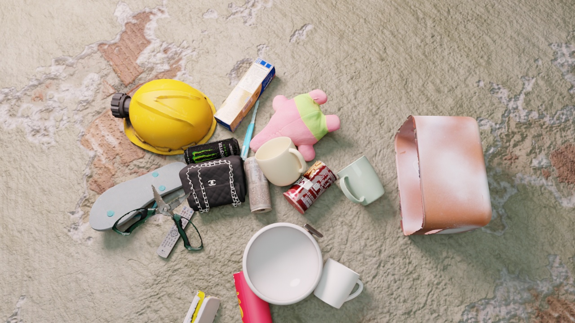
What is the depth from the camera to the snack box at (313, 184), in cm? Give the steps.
Edges: (292, 205), (329, 168)
Physical span parallel to the image plane ≈ 12.9 cm
Apparent span = √((329 - 292)² + (205 - 168)²) = 52 px
Focal length ≈ 410 px
Depth = focal length · physical span / apparent span = 410 · 12.9 / 52 = 101.7 cm
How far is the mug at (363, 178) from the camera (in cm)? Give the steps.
Edges: (348, 165), (372, 202)
Physical span parallel to the image plane ≈ 10.7 cm
Apparent span = √((372 - 348)² + (202 - 165)²) = 44 px
Depth = focal length · physical span / apparent span = 410 · 10.7 / 44 = 99.7 cm
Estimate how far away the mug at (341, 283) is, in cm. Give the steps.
Edges: (322, 269), (361, 291)
Physical span parallel to the image plane ≈ 10.3 cm
Apparent span = √((361 - 322)² + (291 - 269)²) = 45 px
Depth = focal length · physical span / apparent span = 410 · 10.3 / 45 = 93.8 cm
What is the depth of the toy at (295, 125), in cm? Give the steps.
Edges: (250, 147), (340, 121)
Physical span parallel to the image plane ≈ 23.8 cm
Apparent span = √((340 - 250)² + (147 - 121)²) = 94 px
Depth = focal length · physical span / apparent span = 410 · 23.8 / 94 = 103.8 cm
